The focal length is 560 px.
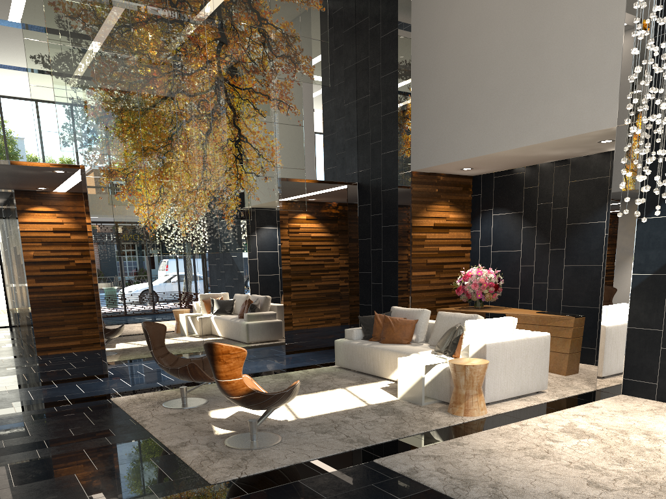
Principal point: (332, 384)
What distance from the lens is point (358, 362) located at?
757cm

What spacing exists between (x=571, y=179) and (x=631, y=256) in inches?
92.3

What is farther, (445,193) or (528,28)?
(445,193)

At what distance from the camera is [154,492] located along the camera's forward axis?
12.6 feet

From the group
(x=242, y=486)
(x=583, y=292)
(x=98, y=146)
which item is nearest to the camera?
(x=242, y=486)

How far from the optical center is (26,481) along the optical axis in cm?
411

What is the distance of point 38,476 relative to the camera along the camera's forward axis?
419cm

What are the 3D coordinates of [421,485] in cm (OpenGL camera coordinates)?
(61, -69, -385)

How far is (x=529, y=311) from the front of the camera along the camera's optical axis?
7928 mm

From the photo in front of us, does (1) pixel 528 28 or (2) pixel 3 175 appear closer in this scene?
(1) pixel 528 28

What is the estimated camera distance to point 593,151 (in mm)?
7196

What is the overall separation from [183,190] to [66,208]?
3.92 m

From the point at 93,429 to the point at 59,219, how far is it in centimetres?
599

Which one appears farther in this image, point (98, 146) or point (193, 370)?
point (98, 146)

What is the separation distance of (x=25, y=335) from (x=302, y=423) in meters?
8.74

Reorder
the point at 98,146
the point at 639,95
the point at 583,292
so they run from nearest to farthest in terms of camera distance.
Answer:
1. the point at 639,95
2. the point at 98,146
3. the point at 583,292

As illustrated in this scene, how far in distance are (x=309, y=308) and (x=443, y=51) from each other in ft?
20.6

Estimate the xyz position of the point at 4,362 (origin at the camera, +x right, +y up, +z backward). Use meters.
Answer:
(-5.49, 0.37, -9.36)

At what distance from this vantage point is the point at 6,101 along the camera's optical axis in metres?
6.66

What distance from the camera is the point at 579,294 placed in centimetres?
780

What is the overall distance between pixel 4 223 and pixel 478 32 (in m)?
10.2

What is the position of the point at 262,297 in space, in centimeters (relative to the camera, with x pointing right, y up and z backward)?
(-112, 138, -892)

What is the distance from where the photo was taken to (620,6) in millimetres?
5595
